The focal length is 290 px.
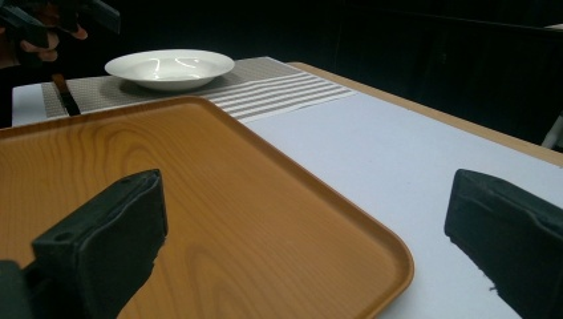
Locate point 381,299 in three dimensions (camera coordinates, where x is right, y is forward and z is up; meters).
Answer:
(0.063, 0.180, -0.088)

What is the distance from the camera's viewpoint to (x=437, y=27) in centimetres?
119.1

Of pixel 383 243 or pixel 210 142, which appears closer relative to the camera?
pixel 383 243

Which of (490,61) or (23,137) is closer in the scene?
(23,137)

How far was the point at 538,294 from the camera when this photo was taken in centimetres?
6.3

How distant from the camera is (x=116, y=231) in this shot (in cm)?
6.4

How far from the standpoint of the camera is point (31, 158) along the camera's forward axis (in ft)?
0.949

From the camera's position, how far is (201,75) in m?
0.547

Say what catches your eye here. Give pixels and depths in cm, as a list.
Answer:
- plate [169,65]: 56.1 cm

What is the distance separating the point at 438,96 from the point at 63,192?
4.570 ft

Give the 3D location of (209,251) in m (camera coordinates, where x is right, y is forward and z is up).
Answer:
(-0.051, 0.206, -0.066)

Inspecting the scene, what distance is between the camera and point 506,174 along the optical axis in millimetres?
319

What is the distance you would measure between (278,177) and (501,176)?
24.8 centimetres

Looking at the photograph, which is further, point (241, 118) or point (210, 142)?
point (241, 118)

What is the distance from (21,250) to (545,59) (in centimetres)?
140.3

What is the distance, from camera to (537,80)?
1.017 m

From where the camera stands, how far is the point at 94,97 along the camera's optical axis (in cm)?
44.0

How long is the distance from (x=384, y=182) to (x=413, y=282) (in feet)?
0.383
